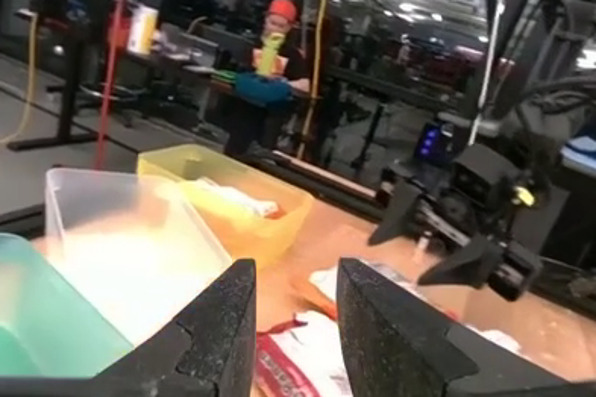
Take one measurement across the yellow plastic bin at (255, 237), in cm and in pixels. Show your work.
True size ≈ 19.2 cm
Edge pixels: (139, 164), (294, 236)
Size in pixels = sqrt((294 - 139)^2 + (236 - 164)^2) = 171 px
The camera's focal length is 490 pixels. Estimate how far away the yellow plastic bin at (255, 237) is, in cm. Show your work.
Distance = focal length * true size / size in pixels = 490 * 19.2 / 171 = 55.0 cm
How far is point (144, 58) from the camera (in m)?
2.334
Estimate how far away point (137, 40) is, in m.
2.421
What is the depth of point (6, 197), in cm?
220.8
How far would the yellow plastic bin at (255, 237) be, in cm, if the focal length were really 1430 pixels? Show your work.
Distance = focal length * true size / size in pixels = 1430 * 19.2 / 171 = 160.6 cm
